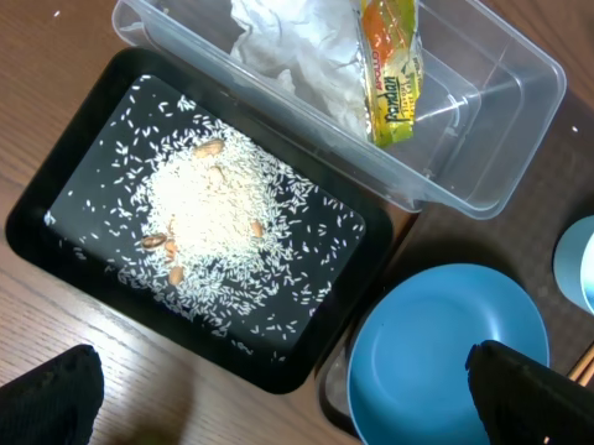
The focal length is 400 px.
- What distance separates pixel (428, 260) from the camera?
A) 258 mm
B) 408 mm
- B) 408 mm
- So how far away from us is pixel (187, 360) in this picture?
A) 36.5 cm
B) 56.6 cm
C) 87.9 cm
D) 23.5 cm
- A) 36.5 cm
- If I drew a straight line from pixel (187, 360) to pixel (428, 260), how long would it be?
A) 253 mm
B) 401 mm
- A) 253 mm
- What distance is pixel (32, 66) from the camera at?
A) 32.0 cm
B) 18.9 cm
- A) 32.0 cm
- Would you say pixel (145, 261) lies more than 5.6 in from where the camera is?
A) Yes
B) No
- A) Yes
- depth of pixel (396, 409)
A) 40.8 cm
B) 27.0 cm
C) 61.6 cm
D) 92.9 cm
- A) 40.8 cm
